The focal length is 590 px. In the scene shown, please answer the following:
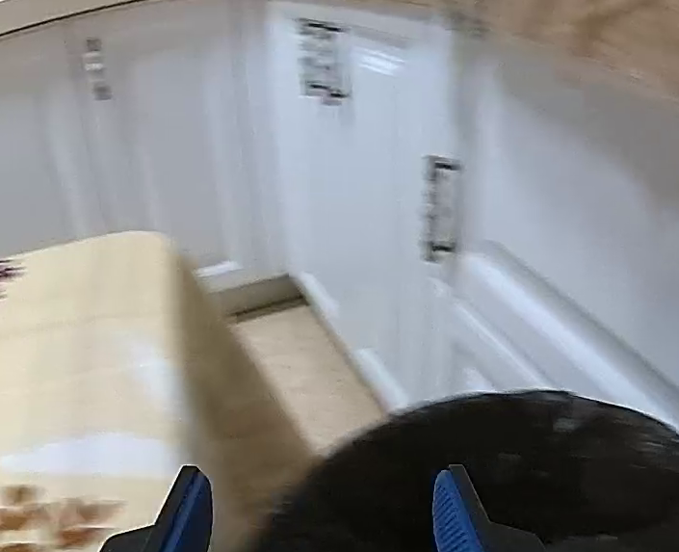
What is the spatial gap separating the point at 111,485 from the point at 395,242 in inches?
23.63

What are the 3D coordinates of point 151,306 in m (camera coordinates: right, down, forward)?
(-0.091, 0.014, 0.278)

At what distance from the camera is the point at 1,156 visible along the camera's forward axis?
93.6cm

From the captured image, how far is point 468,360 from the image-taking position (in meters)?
0.65

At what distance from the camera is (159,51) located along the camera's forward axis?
975 mm

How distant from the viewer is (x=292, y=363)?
1.16m

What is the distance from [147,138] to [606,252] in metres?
0.87

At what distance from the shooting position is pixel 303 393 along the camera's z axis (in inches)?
42.63

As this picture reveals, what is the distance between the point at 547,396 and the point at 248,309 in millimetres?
1053

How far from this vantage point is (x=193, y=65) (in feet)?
3.32

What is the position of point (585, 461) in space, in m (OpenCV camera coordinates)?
(0.141, 0.103, 0.307)

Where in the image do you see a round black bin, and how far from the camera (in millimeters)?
(523, 483), 323 millimeters

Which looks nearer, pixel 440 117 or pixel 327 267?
pixel 440 117

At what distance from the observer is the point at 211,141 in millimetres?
1099

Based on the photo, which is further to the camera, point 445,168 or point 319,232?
point 319,232

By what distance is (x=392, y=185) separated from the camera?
2.364ft

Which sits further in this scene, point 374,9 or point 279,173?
point 279,173

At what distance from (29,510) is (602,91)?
40.9cm
